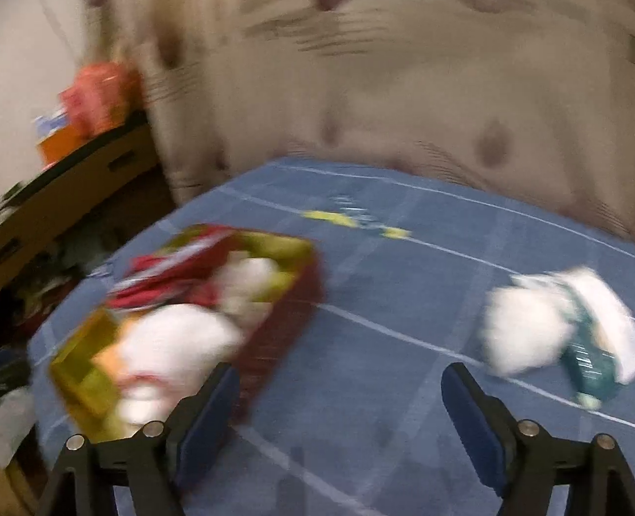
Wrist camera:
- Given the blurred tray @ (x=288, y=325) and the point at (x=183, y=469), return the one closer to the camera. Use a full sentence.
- Comparing the blurred tray @ (x=288, y=325) and the point at (x=183, y=469), the smaller distance from the camera belongs to the point at (x=183, y=469).
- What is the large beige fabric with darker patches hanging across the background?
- A curtain
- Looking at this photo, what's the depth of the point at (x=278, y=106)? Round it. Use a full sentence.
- The distance from the camera to the point at (x=278, y=106) is 21 inches.
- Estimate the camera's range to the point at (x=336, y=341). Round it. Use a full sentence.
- The camera is separated from the point at (x=336, y=341) by 9 inches.
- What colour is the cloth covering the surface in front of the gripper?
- Blue with white lines
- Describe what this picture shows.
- Two dark gripper fingers reach over a surface covered in blue cloth, with a blurry open box of soft-looking red and white items on the left, a fluffy white object beside a green and white item on the right, and a beige curtain behind.
